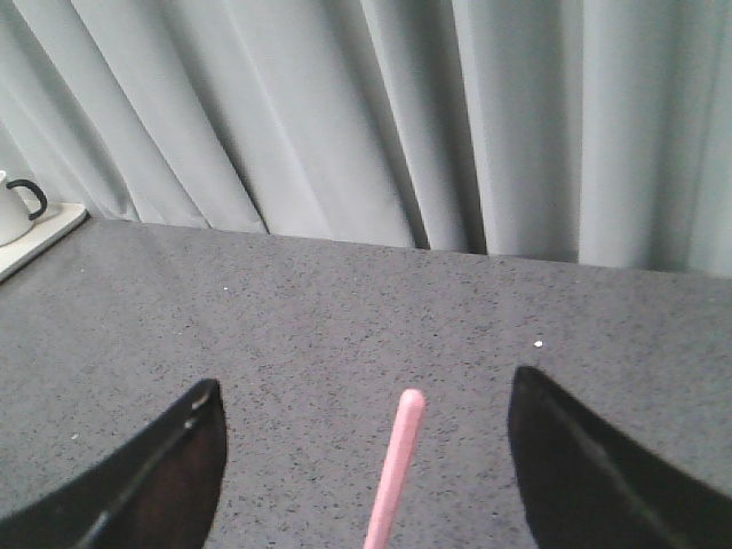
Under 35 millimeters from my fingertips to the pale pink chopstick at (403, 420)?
No
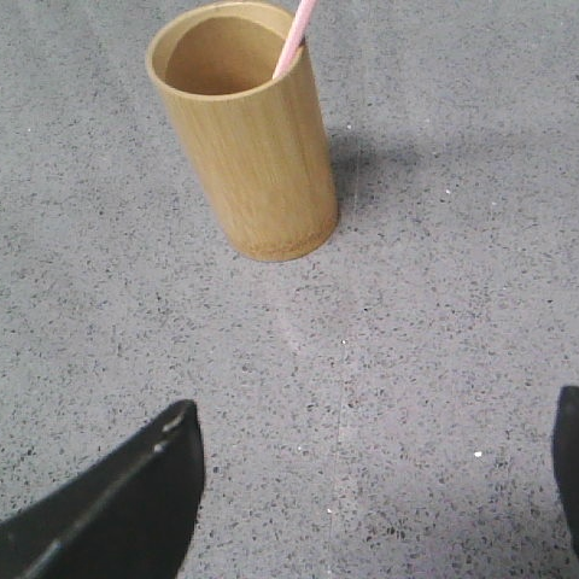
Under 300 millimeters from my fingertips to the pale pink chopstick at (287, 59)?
Yes
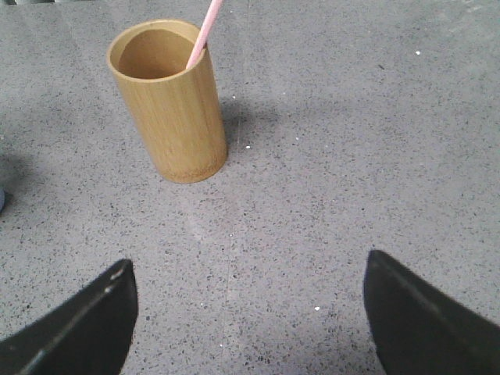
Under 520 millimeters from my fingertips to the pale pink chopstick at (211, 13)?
Yes
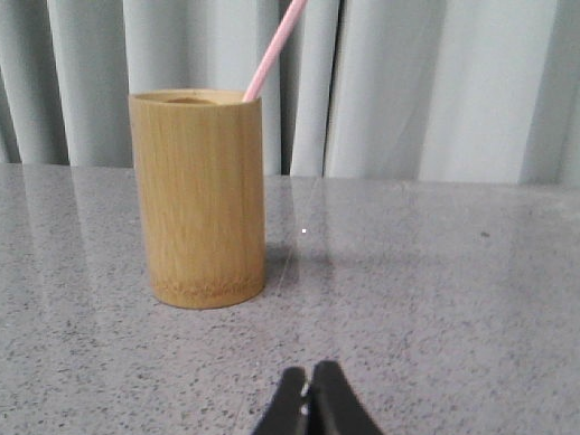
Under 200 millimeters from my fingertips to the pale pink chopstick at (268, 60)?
No
